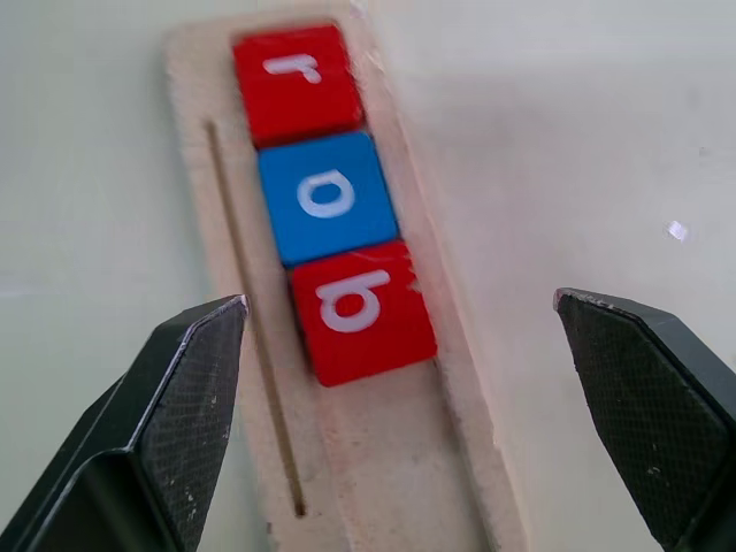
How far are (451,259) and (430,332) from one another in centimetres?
2.2

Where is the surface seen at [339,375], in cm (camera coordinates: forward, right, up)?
(11.0, -0.6, -2.4)

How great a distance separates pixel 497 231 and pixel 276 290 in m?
0.062

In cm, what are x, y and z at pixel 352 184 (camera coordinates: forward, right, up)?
(12.0, -0.3, 2.4)

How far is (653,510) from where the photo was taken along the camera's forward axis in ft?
0.229

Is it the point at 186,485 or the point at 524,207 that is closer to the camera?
the point at 186,485

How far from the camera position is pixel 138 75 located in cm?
13.1

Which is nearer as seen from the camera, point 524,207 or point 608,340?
point 608,340

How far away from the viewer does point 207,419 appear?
0.075 m

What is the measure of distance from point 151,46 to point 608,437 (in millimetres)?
154

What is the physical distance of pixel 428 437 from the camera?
0.112 meters

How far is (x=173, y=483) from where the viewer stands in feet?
0.207

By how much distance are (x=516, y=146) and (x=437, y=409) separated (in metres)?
0.079

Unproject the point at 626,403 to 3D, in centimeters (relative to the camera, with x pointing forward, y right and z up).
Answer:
(7.6, 4.5, -2.2)

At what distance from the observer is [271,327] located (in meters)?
0.113

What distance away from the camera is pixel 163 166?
0.411ft

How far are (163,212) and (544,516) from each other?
12.6cm

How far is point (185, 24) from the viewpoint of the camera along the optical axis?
0.436 feet

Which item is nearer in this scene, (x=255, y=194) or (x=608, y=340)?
(x=608, y=340)

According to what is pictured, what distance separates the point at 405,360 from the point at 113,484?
7.0 centimetres

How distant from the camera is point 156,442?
0.060m
